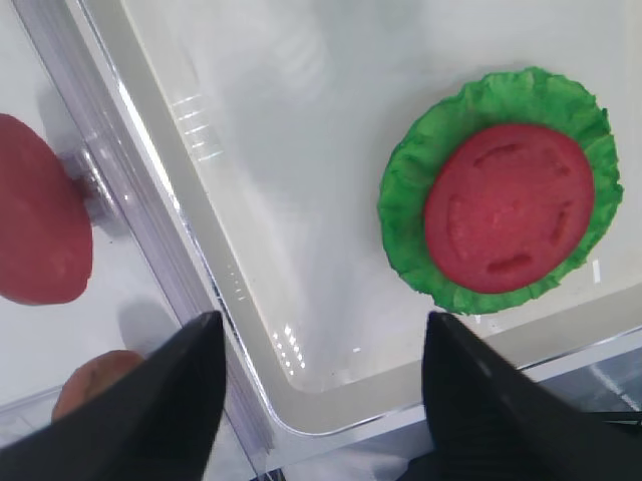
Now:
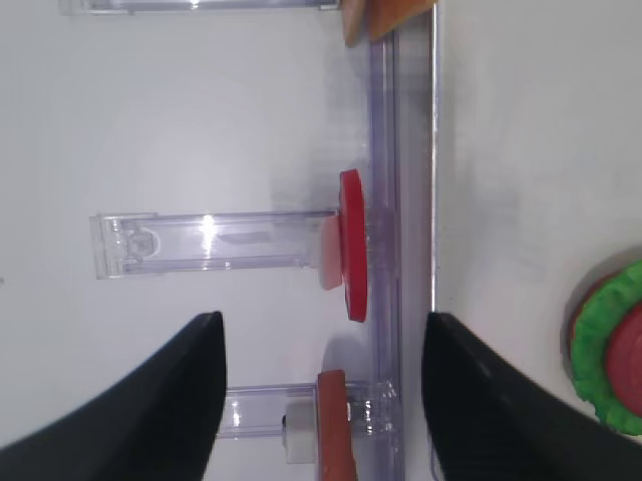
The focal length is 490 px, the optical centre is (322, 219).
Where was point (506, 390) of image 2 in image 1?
on the gripper
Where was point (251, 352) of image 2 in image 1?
[33, 350]
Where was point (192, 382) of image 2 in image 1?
on the gripper
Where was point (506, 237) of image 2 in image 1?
[274, 130]
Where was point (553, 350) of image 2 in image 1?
[381, 243]
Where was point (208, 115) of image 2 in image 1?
out of view
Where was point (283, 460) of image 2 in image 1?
hidden
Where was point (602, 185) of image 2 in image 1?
[368, 25]
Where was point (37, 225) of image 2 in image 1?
out of view
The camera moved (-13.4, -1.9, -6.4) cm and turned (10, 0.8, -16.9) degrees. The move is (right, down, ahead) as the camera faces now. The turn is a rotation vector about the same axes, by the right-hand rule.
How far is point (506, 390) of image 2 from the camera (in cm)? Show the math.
Match in image 1: it moves with the camera, so can't triangulate
Depth ~ 8.2 cm
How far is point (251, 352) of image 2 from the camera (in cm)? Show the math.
Match in image 1: (33, 350)
Lens distortion: small
With the camera's turn undone = (33, 350) rotated by (-10, -0.8, 16.9) degrees = (-31, 348)
Disparity in x = -31 - 251 = -282 px
Pixels from centre = -31 - 322 = -353 px
Depth = (focal length * move right - pixels from centre * move ahead) / disparity = (490 * (-13.4) - (-353) * (-6.4)) / (-282) = (-6566 - 2259.2) / (-282) = -8825.2 / (-282) = 31.3 cm
